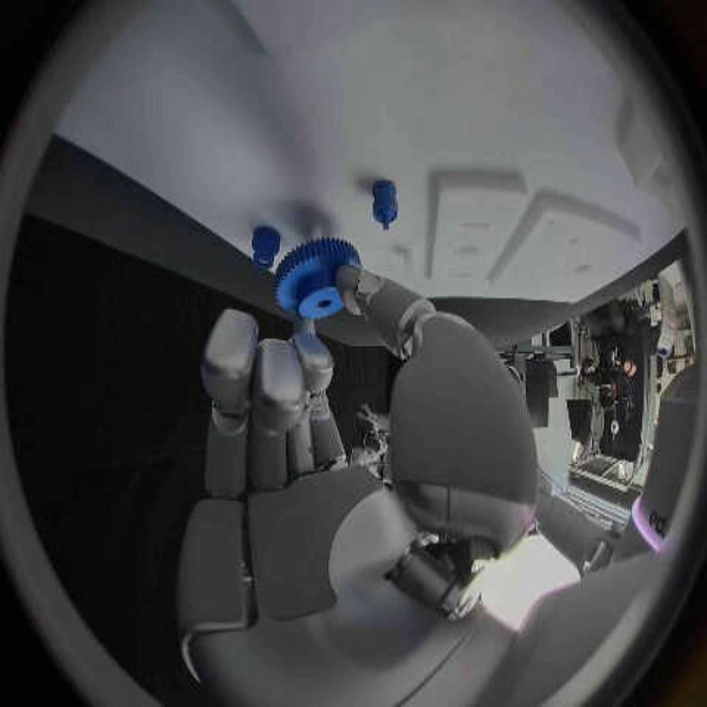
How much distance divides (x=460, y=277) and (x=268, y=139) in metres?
0.180

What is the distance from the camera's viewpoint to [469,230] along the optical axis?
10.6cm

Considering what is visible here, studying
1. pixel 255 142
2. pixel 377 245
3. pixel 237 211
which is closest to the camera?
pixel 255 142

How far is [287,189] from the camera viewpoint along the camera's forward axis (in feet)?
0.324

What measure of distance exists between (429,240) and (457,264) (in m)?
0.034

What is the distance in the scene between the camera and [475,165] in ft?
0.231

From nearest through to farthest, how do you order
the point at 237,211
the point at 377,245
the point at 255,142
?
the point at 255,142
the point at 237,211
the point at 377,245

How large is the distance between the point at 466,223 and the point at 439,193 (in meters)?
0.030

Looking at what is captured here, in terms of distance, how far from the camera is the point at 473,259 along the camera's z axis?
0.137 m

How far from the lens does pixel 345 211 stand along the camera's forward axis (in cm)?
11.8

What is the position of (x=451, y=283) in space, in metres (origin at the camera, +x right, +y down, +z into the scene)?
(0.111, -0.060, 0.192)

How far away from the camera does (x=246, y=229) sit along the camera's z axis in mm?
131

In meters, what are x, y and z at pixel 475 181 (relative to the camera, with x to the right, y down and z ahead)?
(0.065, -0.071, 0.075)

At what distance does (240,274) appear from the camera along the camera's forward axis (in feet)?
0.703

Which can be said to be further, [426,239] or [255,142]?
[426,239]

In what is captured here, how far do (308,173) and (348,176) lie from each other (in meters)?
0.021

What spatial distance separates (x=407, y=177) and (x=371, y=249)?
2.77 inches

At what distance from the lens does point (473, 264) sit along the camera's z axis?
14.4 centimetres

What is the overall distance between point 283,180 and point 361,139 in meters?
0.048

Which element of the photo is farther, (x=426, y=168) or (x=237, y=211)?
(x=237, y=211)

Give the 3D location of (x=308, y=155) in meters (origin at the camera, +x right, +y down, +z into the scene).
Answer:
(-0.019, -0.079, 0.079)

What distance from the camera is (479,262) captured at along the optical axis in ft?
0.462

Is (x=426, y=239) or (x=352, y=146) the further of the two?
(x=426, y=239)
